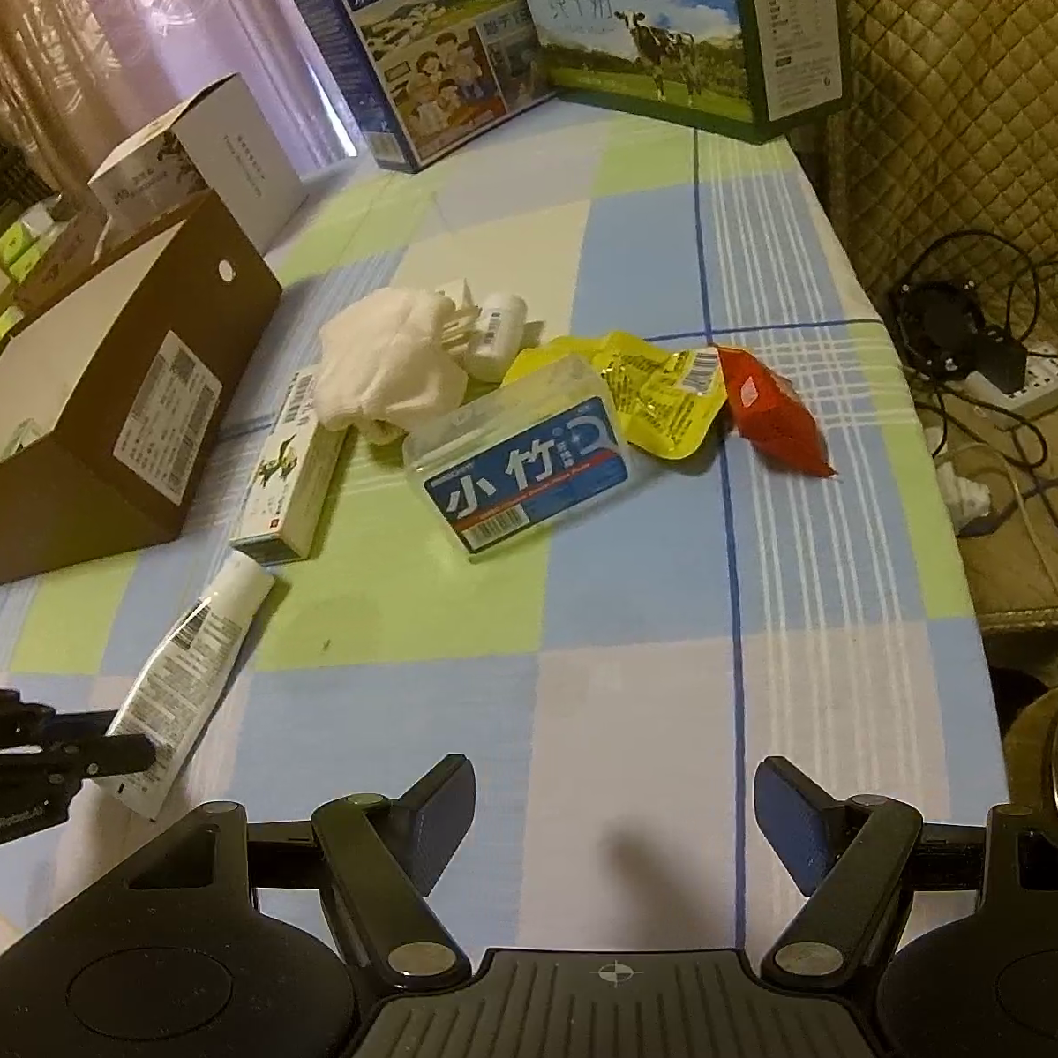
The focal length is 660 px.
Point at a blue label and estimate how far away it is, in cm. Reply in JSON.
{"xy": [564, 460], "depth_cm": 26.0}
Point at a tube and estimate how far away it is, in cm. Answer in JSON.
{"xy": [172, 699], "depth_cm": 26.6}
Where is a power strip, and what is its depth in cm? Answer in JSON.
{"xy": [1054, 380], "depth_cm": 60.5}
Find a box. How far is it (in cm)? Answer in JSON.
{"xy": [74, 452], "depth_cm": 26.5}
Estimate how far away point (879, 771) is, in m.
0.21
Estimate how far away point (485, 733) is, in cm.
24.7
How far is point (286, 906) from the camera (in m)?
0.21
